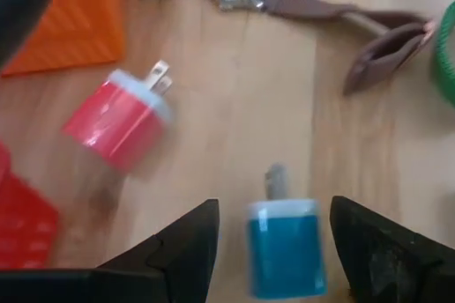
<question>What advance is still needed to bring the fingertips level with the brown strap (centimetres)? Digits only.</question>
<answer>6.1</answer>
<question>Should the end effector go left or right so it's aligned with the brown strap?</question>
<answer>right</answer>
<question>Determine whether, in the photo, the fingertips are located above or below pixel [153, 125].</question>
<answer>below</answer>
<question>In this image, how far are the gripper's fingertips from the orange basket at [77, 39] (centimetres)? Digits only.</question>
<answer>12.0</answer>
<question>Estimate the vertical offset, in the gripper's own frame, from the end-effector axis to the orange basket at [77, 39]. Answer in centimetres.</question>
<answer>up: 6.4</answer>
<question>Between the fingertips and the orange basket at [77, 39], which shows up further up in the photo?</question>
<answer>the orange basket at [77, 39]</answer>
